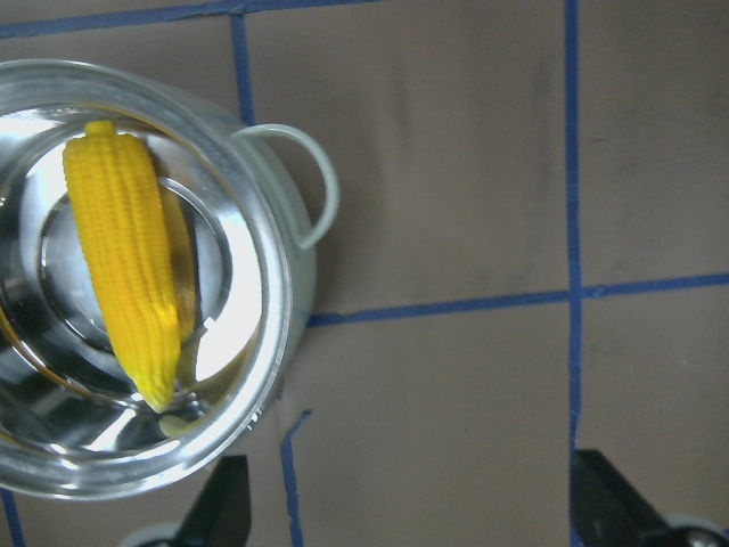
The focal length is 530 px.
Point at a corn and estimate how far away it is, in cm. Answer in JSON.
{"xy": [107, 165], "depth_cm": 30.3}
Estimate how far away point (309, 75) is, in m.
0.39
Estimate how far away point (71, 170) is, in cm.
30.3
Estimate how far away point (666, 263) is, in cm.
41.9
